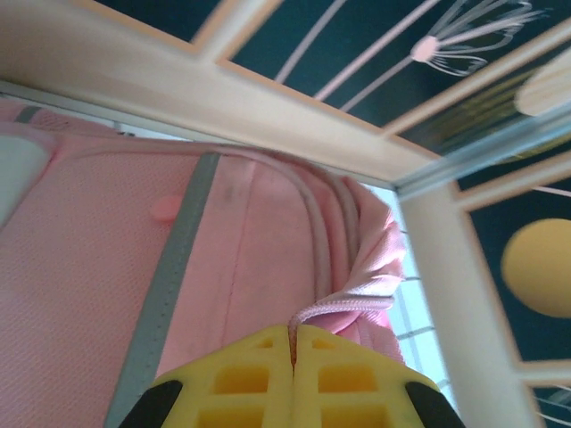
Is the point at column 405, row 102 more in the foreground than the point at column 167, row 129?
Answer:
No
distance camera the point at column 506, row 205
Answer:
70.3 centimeters
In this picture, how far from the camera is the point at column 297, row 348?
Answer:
7.7 centimeters
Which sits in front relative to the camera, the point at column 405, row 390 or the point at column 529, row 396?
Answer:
The point at column 405, row 390
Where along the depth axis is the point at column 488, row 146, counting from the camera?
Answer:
71.0 centimeters
